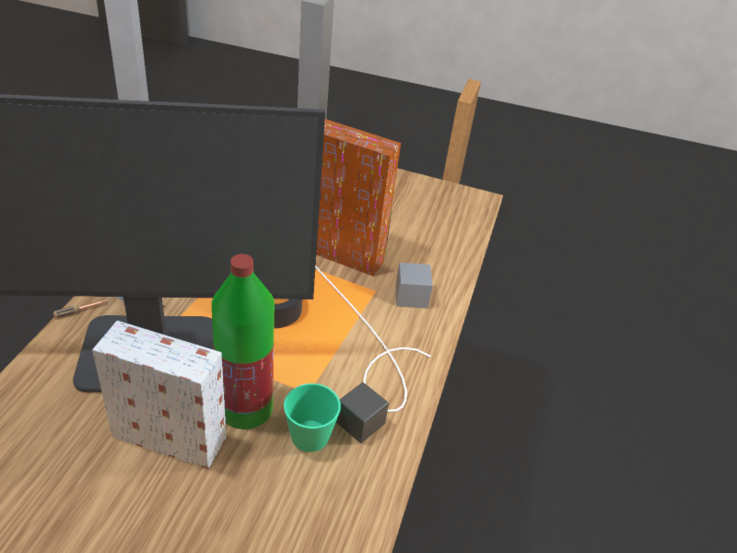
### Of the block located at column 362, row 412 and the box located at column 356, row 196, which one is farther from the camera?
The box is the farther one.

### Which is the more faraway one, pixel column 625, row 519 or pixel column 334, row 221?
That's pixel column 625, row 519.

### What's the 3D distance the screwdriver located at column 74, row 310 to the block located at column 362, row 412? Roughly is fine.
approx 2 ft

